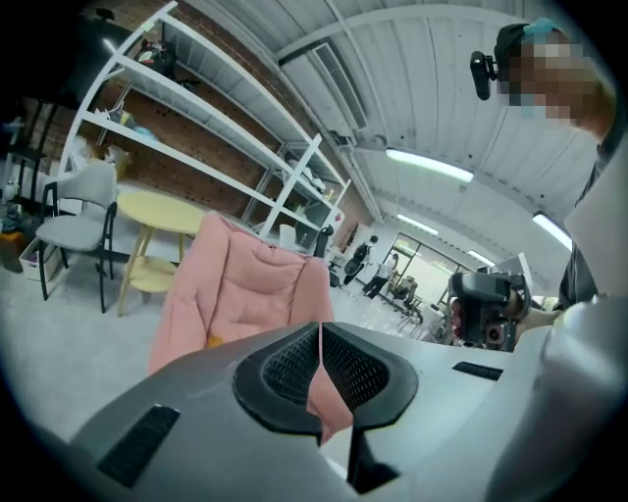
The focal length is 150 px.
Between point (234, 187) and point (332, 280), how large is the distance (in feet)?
6.18

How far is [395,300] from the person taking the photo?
4305 mm

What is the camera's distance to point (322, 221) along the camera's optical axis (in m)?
2.38

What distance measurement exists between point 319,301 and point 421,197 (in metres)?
3.45

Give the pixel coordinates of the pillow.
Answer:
(214, 340)

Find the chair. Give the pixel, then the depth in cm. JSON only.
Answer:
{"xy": [246, 285], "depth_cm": 57.9}

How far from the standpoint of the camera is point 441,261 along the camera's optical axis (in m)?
4.06

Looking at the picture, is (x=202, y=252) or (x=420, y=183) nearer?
(x=202, y=252)

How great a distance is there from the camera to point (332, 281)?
7.195ft

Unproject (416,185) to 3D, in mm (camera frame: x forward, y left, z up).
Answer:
(2545, -2047, 1316)

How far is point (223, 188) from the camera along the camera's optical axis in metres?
1.59

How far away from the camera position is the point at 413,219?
342.7 centimetres

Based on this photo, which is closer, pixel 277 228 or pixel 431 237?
pixel 277 228

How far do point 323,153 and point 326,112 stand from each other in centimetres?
80.1

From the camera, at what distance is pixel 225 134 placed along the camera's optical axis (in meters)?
1.18

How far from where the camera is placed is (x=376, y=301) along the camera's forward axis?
400.5 centimetres

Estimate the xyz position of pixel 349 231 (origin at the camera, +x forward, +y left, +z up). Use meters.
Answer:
(4.524, -1.056, 0.574)

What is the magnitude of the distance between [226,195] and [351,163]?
7.580 ft

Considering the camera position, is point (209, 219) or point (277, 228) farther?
point (277, 228)
